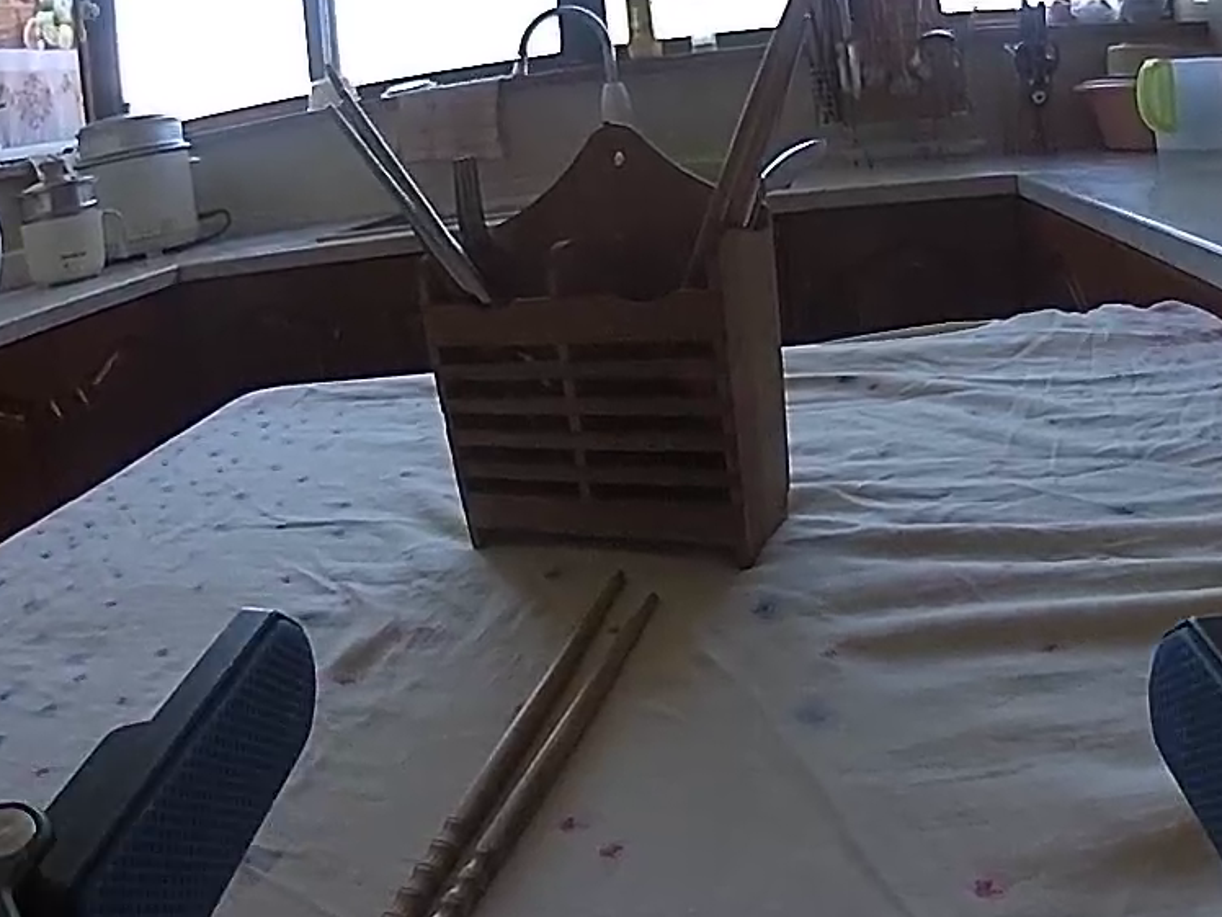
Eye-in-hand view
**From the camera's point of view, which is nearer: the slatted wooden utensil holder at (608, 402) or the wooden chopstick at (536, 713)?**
wooden chopstick

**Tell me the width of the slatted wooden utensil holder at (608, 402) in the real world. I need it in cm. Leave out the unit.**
15.7

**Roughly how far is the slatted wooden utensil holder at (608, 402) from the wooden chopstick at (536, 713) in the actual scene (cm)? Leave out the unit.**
14.7

